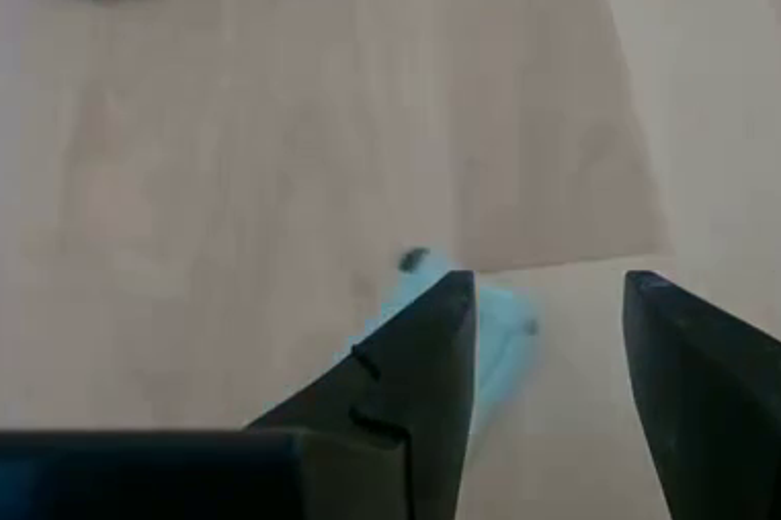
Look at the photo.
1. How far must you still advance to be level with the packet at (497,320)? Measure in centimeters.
Something like 2.6 centimeters.
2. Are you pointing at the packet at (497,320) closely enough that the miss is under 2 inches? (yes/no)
Yes
